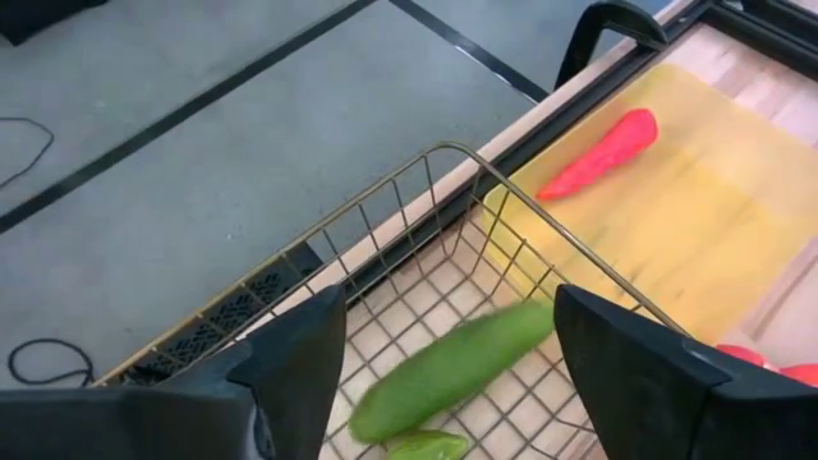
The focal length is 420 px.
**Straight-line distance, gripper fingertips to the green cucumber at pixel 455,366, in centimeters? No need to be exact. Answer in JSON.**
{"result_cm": 20}

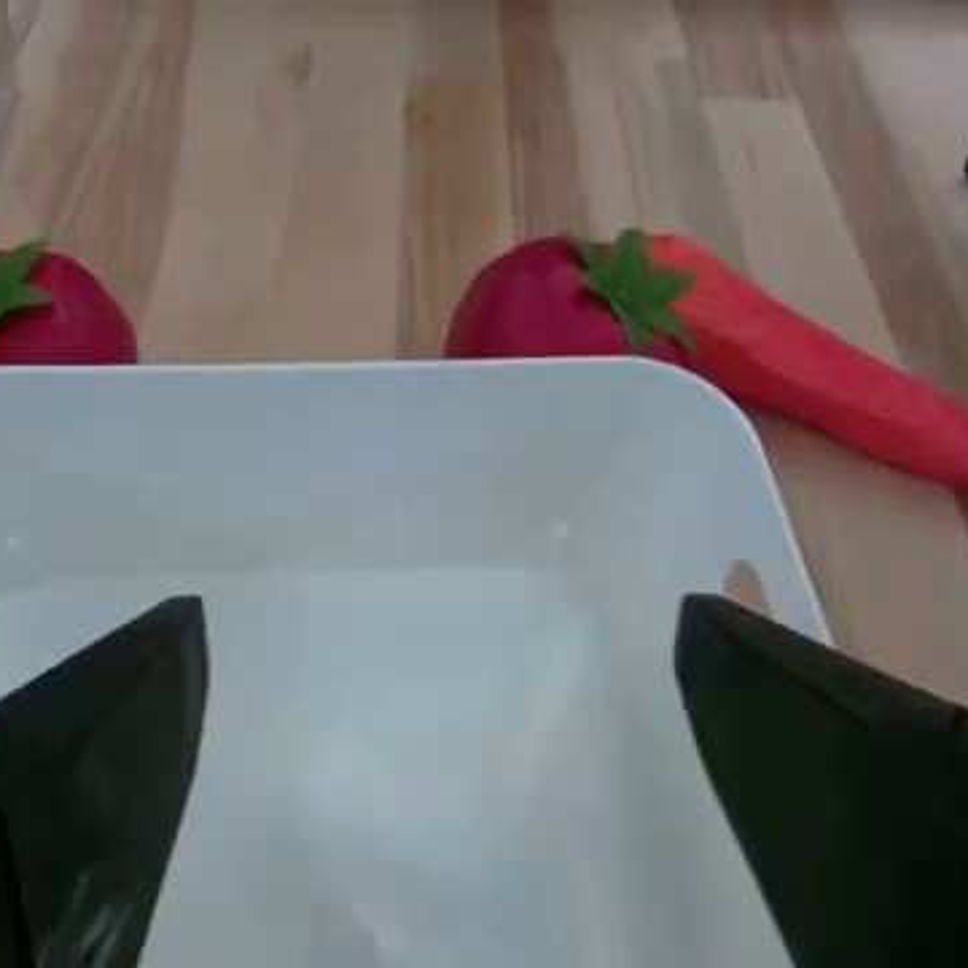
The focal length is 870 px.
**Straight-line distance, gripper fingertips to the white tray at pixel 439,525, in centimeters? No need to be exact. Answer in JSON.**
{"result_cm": 12}

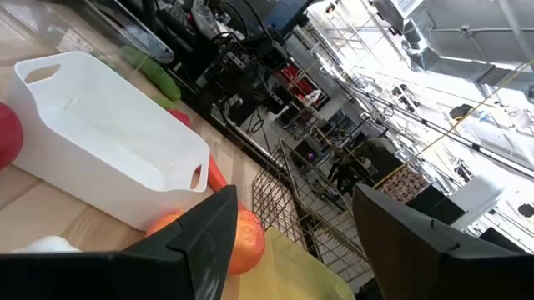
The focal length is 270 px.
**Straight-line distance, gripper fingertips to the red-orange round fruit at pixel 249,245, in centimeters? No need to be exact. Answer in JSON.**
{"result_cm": 23}

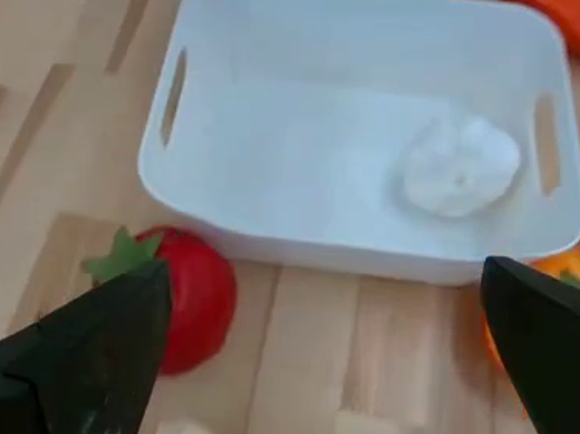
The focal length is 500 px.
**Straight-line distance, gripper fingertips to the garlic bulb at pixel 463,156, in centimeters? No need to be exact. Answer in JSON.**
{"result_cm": 17}

